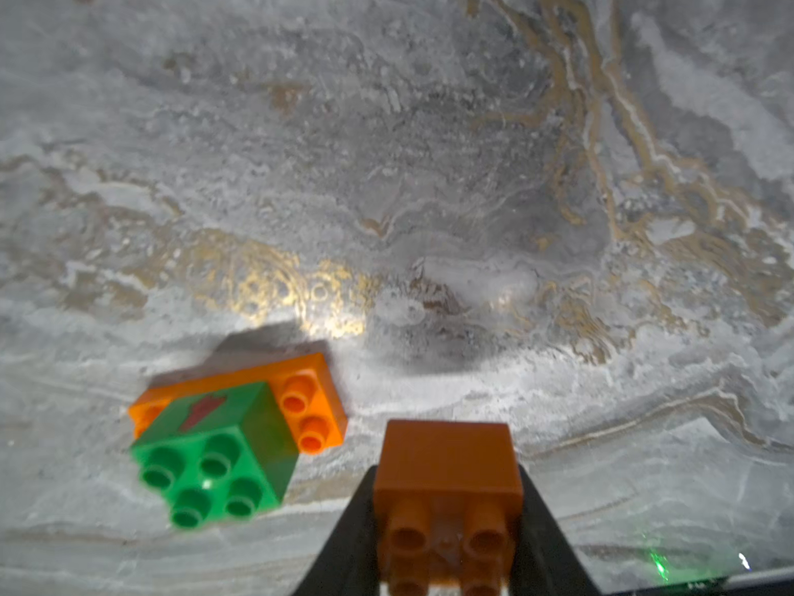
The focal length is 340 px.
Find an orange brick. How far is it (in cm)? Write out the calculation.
Location: (448, 497)
Edge pixels: (374, 511), (520, 511)
Size in the image = 520 − 374 = 146 px
Physical size ≈ 3.2 cm
Depth = focal length × physical size / size in the image = 340 × 3.2 / 146 = 7.5 cm
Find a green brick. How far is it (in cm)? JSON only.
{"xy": [216, 452], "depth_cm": 9.5}
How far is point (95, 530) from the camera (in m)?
0.144
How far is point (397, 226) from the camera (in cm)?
10.6
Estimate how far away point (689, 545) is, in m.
0.178
